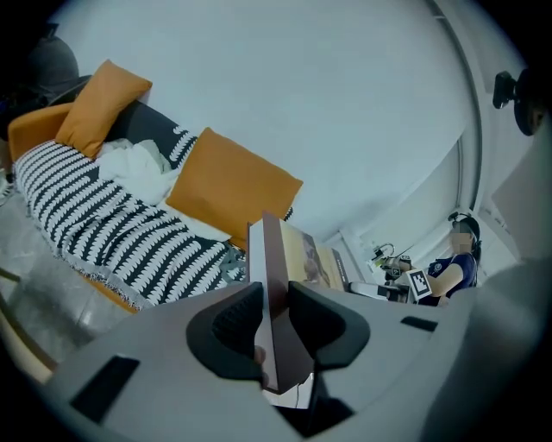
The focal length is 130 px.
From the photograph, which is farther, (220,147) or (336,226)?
(336,226)

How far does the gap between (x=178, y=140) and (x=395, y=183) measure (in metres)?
1.425

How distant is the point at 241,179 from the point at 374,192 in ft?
2.958

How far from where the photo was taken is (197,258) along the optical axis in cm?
48.5

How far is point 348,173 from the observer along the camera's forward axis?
2.391 feet

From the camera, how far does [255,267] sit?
0.118m

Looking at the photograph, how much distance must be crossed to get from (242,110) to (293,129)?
27.4 cm

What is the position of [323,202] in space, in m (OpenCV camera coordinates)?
(0.329, -0.112, 0.850)

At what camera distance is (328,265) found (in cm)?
17.6

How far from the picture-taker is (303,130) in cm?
59.5

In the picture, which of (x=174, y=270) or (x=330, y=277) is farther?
(x=174, y=270)

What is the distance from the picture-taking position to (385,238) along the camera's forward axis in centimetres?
110.6

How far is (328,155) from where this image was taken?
2.204 ft

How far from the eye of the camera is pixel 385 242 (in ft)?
3.730

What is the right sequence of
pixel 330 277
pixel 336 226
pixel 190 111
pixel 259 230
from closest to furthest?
pixel 259 230, pixel 330 277, pixel 190 111, pixel 336 226

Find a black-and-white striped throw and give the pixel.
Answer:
[94,229]

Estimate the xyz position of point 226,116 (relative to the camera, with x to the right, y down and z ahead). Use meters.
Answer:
(-0.246, -0.520, 0.538)

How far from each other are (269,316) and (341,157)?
827mm
